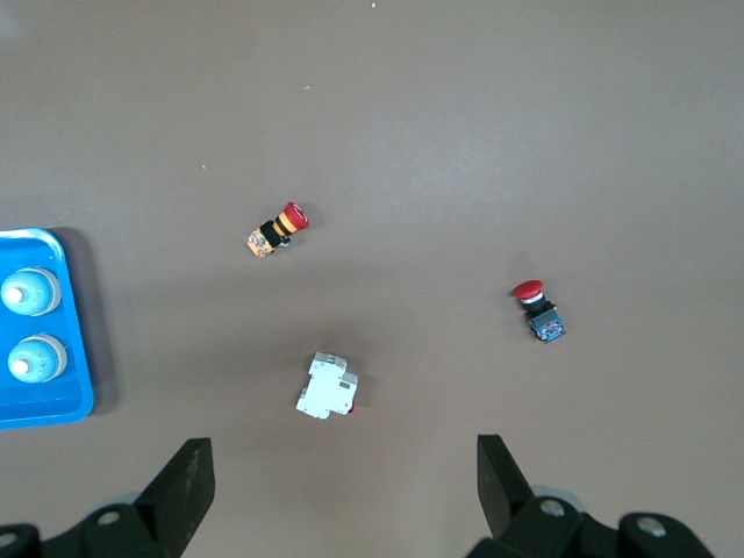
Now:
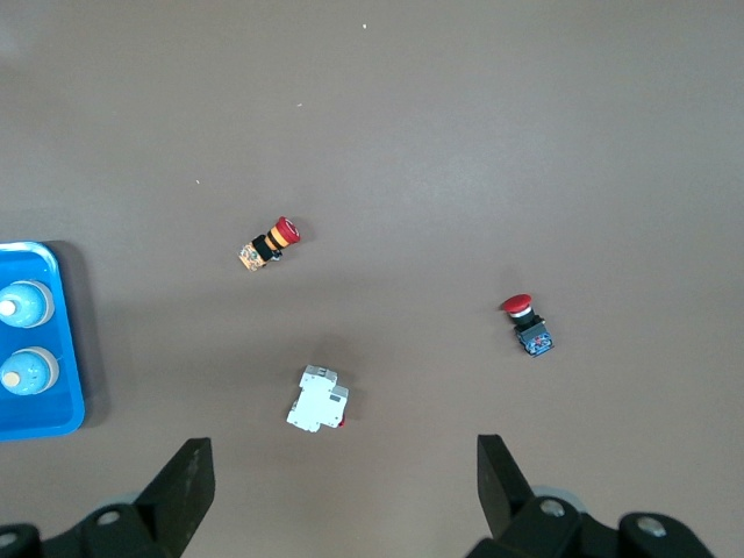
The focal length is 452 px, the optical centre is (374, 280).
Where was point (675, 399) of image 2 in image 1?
[687, 385]
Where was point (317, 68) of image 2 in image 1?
[325, 48]
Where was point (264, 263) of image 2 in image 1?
[272, 249]
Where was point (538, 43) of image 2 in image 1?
[552, 22]
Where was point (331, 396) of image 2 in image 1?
[341, 384]
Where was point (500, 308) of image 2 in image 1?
[511, 294]
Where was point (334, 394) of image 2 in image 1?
[343, 381]
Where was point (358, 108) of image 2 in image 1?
[367, 90]
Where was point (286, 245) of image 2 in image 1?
[294, 231]
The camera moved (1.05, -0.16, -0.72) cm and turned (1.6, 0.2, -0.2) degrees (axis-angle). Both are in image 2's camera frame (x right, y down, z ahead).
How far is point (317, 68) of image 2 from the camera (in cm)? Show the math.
Match in image 1: (325, 48)
Lens distortion: small
With the camera's turn undone = (325, 48) rotated by (-1.6, -0.2, 0.2) degrees = (325, 63)
Parallax in x = 325 − 317 = 8 px, too small to triangulate
Estimated depth ≈ 56.9 cm
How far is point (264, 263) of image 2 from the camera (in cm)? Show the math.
Match in image 1: (272, 249)
Lens distortion: small
With the camera's turn undone = (272, 249) rotated by (-1.6, -0.2, 0.2) degrees = (271, 261)
Parallax in x = 271 − 264 = 7 px, too small to triangulate
Estimated depth ≈ 57.6 cm
